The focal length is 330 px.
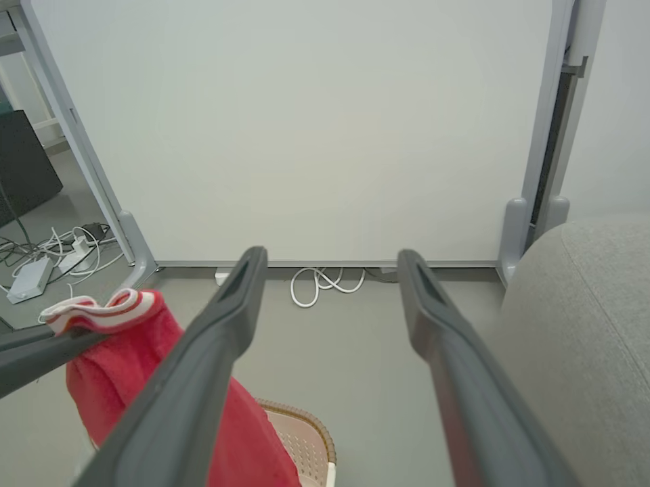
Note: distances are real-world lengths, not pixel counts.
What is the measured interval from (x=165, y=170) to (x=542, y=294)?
784 mm

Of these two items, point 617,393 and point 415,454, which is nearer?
point 617,393

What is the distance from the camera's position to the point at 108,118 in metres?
0.734

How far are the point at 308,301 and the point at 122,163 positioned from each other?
1.832ft

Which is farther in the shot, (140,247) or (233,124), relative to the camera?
(140,247)

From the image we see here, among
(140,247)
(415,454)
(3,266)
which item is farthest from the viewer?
(3,266)

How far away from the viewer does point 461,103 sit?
586 millimetres

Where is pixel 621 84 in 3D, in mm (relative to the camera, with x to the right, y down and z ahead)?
(498, -268, 515)

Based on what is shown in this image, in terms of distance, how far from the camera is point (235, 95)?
654 millimetres

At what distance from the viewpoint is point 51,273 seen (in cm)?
113.8

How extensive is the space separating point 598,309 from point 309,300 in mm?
628

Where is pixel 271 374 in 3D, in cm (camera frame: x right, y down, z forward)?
(-11.0, 26.7, 67.5)

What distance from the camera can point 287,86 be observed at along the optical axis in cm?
62.7

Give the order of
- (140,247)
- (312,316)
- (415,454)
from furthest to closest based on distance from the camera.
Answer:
(140,247) → (312,316) → (415,454)

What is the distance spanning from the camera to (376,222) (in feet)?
2.476

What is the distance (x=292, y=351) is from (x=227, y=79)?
1.872 feet

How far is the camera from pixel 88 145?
2.573ft

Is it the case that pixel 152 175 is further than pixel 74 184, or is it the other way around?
pixel 74 184

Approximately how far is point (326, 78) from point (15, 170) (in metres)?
1.972

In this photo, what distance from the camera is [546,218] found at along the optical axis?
2.193ft

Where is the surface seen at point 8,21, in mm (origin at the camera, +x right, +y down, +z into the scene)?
(-764, -537, 760)

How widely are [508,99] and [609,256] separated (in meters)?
0.365

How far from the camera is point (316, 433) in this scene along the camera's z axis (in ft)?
1.349
